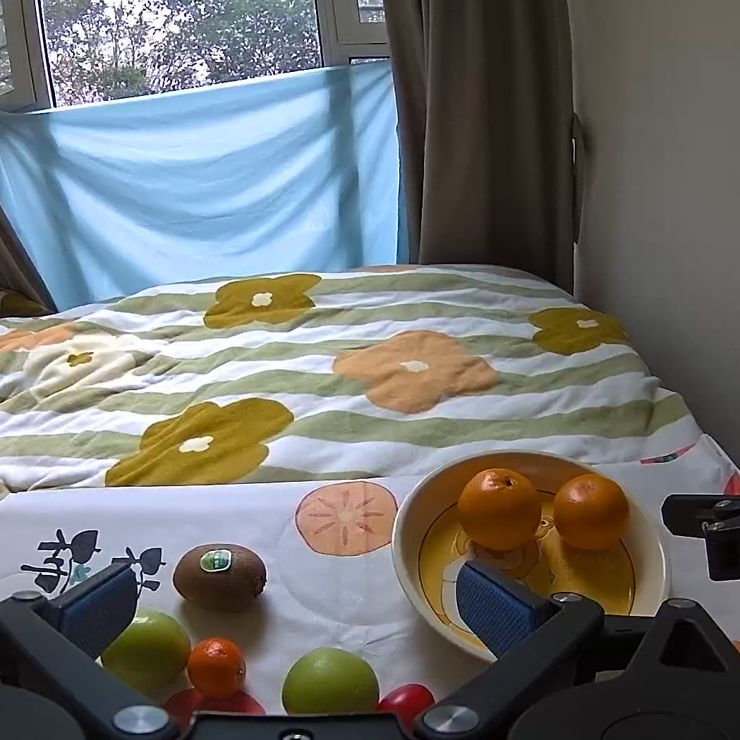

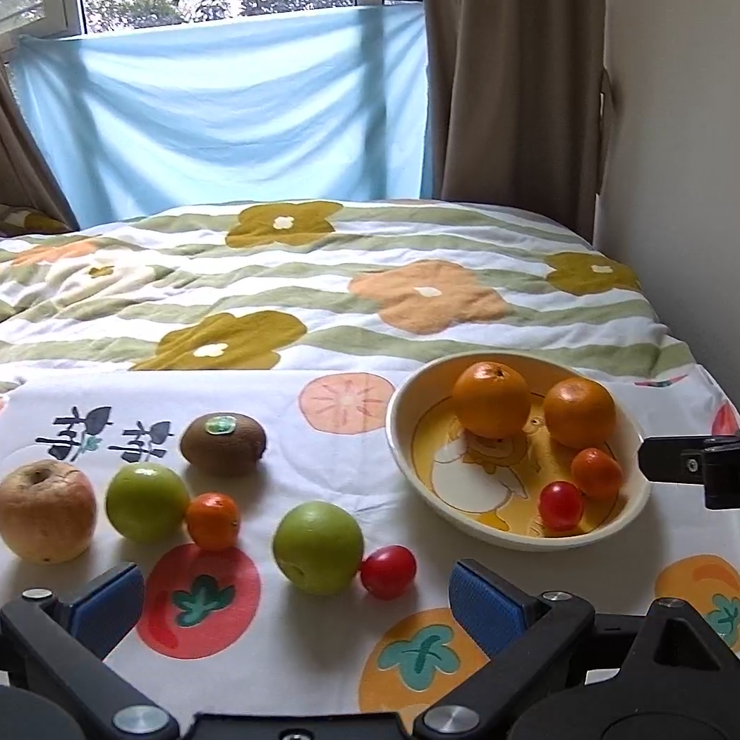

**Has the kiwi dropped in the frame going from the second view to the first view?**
Yes.

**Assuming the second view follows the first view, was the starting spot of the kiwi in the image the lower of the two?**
Yes.

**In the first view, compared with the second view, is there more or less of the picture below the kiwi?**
Less.

